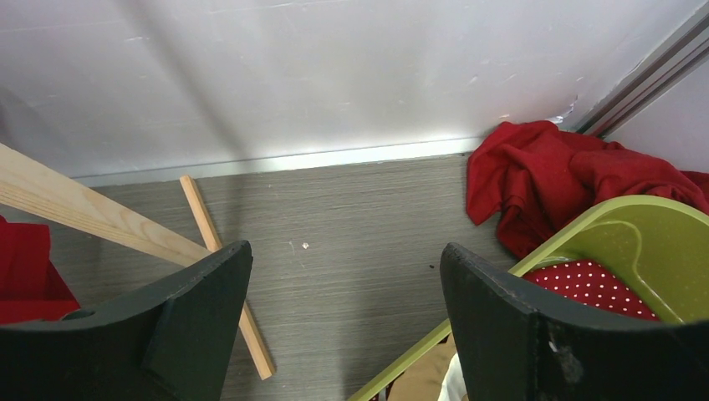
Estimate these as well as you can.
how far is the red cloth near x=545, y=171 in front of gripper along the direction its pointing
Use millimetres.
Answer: 213
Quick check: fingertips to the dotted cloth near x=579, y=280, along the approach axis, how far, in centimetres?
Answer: 10.2
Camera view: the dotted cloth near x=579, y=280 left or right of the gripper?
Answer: right
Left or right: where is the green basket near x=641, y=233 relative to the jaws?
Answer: right
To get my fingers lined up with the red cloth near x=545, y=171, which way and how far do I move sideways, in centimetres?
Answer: right 22.9
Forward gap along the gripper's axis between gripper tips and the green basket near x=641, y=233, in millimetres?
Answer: 108
